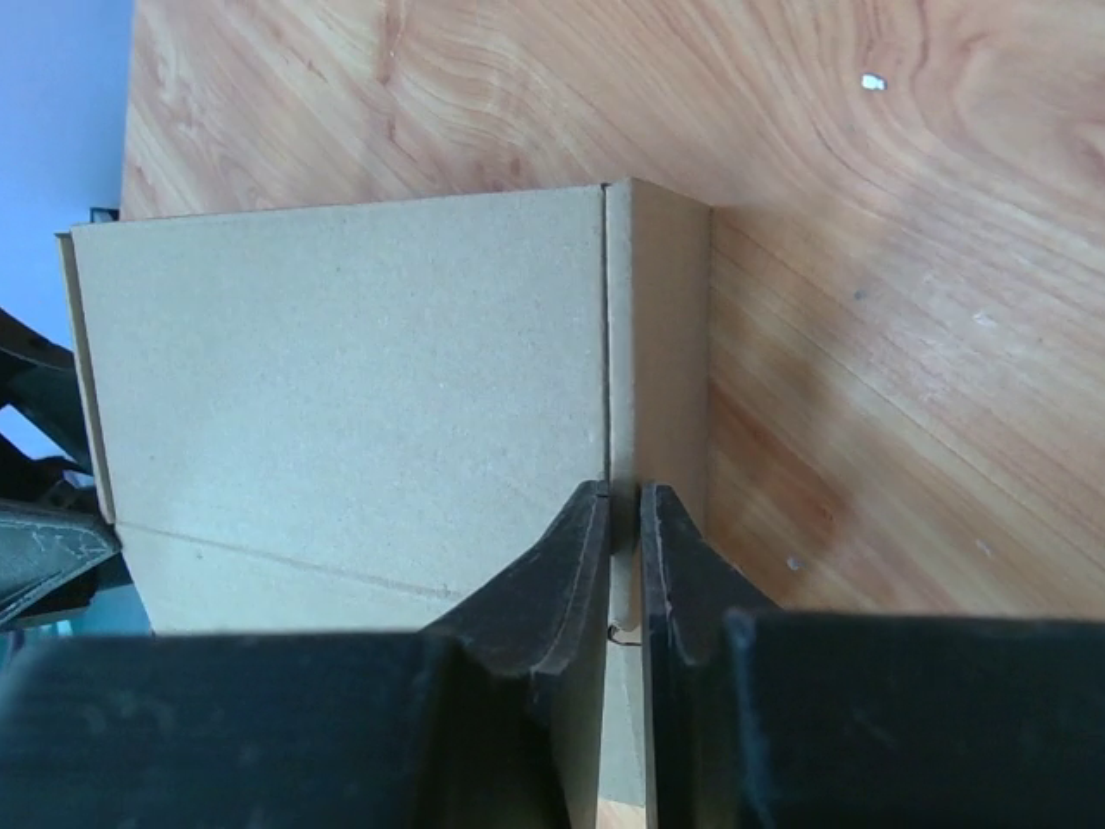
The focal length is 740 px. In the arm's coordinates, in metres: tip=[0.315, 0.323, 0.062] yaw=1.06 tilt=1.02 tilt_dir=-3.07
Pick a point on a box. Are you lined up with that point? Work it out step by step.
Box: at (370, 370)
Spot straight below the gripper: (737, 468)
Error right in the picture ≈ -0.054 m
Error up in the picture ≈ 0.026 m
Picture right, in the arm's axes = (cos(yaw), sin(yaw)) = (cos(1.06), sin(1.06)) = (0.489, 0.872)
Picture up, in the arm's axes = (-sin(yaw), cos(yaw)) = (-0.872, 0.489)
Move = error right × picture right + error up × picture up = -0.054 × (0.489, 0.872) + 0.026 × (-0.872, 0.489) = (-0.049, -0.034) m
Target = tip + move = (0.315, 0.323) + (-0.049, -0.034) = (0.266, 0.289) m
Distance to move = √((-0.049)² + (-0.034)²) = 0.060 m
Lined up (within 0.02 m)? 0.060 ≥ 0.02, so no
